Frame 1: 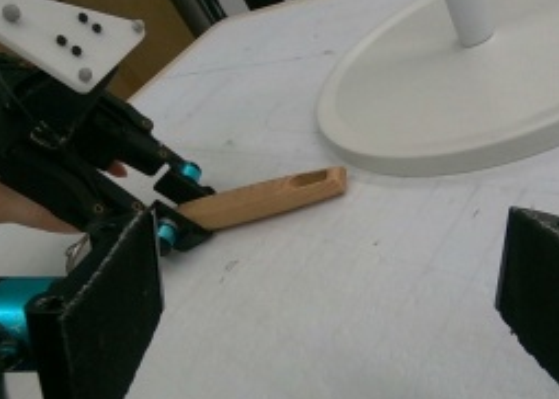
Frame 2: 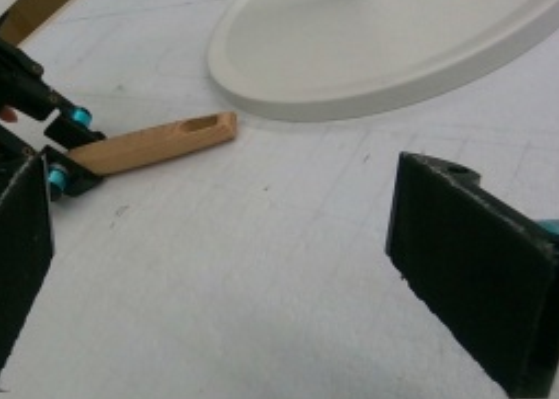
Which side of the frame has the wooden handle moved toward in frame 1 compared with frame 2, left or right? right
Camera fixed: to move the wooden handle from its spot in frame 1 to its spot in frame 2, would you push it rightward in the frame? no
